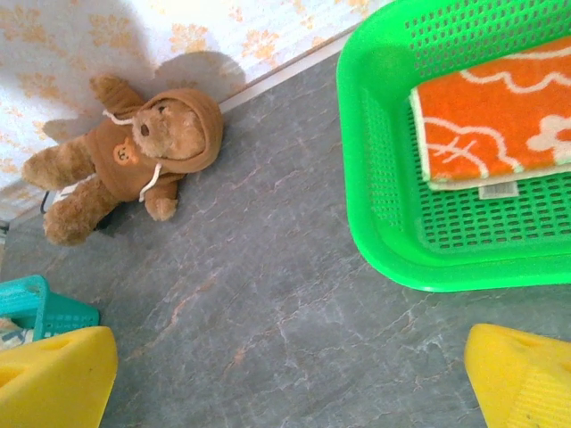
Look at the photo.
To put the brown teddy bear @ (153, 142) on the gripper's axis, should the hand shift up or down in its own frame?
down
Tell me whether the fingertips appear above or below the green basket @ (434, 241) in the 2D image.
below
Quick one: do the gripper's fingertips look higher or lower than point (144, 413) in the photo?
higher
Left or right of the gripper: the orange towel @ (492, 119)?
right
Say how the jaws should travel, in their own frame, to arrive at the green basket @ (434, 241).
right by 139 mm, down by 99 mm and forward by 218 mm
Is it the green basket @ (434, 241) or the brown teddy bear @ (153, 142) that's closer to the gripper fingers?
the green basket
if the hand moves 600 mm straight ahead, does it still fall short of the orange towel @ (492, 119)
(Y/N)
N
